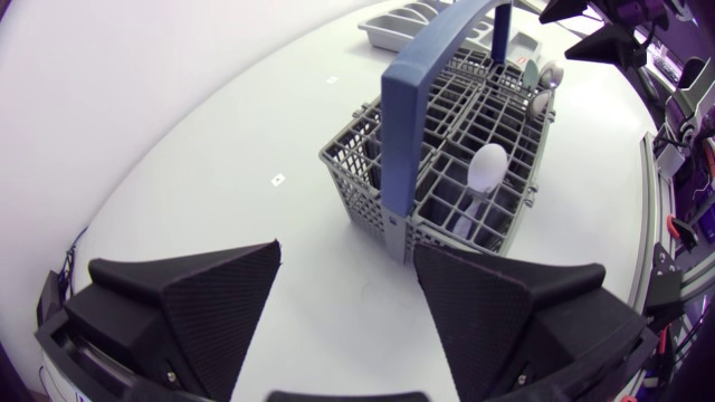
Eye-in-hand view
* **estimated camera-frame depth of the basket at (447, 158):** 17 centimetres
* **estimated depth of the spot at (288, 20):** 58 centimetres
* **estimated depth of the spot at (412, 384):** 18 centimetres
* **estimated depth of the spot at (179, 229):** 32 centimetres
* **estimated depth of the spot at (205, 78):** 51 centimetres
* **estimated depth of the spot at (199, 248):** 30 centimetres
